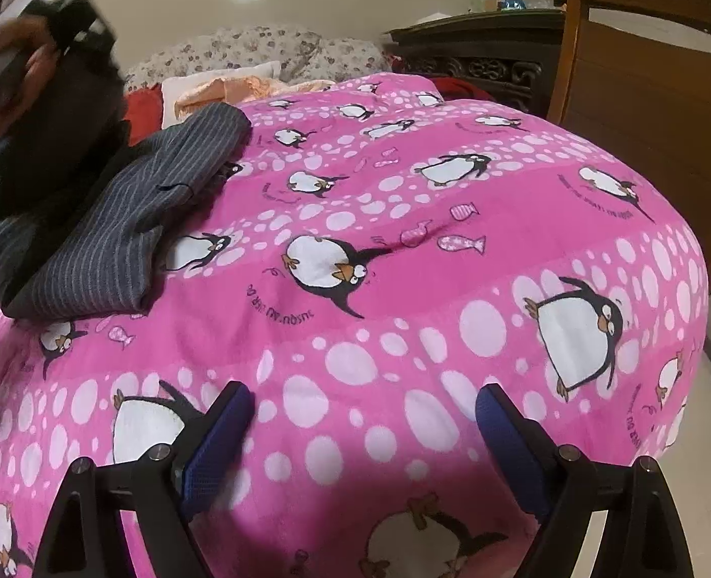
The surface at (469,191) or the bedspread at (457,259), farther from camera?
The farther one is the surface at (469,191).
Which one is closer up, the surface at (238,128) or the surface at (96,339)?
It's the surface at (96,339).
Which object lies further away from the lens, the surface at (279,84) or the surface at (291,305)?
The surface at (279,84), I'd say.
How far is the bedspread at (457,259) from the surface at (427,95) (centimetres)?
Roughly 52.5 cm in a straight line.
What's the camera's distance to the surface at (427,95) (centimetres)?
Around 51.2 cm.
